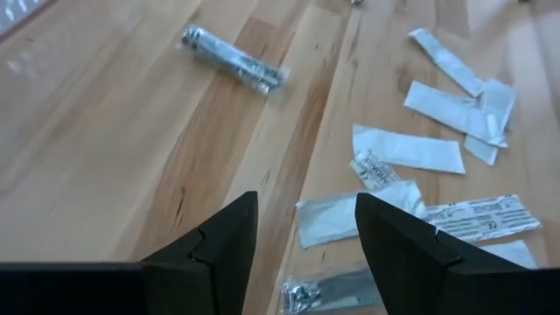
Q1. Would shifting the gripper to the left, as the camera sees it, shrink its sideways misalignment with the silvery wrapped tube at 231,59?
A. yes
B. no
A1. A. yes

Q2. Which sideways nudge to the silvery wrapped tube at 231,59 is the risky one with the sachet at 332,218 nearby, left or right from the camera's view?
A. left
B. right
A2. B. right

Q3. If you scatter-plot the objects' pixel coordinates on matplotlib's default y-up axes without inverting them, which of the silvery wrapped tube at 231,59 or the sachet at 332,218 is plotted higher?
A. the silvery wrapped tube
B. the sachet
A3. B. the sachet

